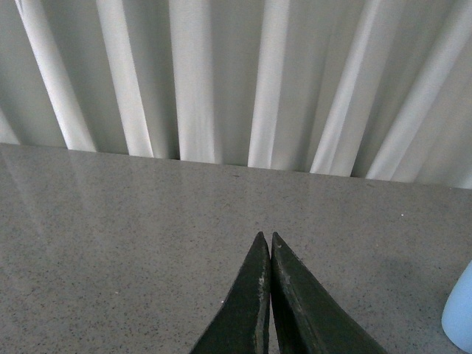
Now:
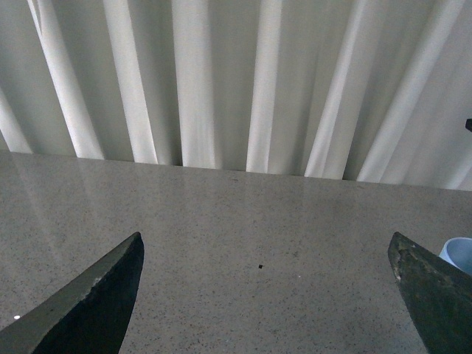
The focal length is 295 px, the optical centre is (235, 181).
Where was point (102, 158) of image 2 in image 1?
[94, 151]
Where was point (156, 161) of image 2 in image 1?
[152, 154]
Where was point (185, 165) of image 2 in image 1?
[182, 159]
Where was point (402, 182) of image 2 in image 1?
[415, 180]
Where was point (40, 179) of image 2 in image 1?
[26, 173]
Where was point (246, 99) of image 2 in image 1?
[249, 89]
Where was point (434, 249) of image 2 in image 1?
[452, 257]
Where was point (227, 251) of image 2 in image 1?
[227, 256]
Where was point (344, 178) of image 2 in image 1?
[353, 175]
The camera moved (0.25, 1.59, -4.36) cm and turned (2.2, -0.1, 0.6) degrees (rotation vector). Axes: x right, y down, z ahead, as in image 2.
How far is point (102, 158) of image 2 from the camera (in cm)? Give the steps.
Match in image 1: (94, 151)
Lens distortion: small
Corrected for the turn = (94, 151) rotated by (-2.2, 0.1, -0.6) degrees = (95, 164)
Shift in x = 95 - 102 = -7 px, too small to triangulate
Depth: about 73.1 cm
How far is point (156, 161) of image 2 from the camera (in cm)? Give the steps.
Match in image 1: (152, 154)
Lens distortion: small
Corrected for the turn = (152, 154) rotated by (-2.2, 0.1, -0.6) degrees = (153, 166)
Shift in y = 166 - 161 = 5 px, too small to triangulate
Depth: about 70.3 cm
